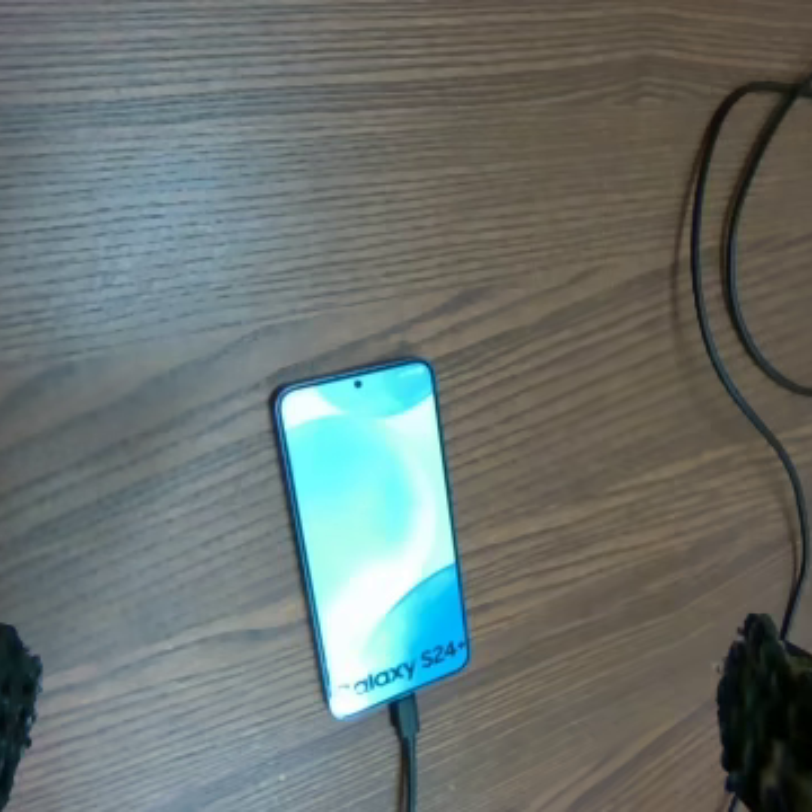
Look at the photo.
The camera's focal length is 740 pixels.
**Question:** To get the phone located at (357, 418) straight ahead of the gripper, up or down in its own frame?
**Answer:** down

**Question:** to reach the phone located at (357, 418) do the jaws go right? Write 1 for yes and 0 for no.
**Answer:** 0

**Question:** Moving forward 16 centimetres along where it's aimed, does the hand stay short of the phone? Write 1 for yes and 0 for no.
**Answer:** 1

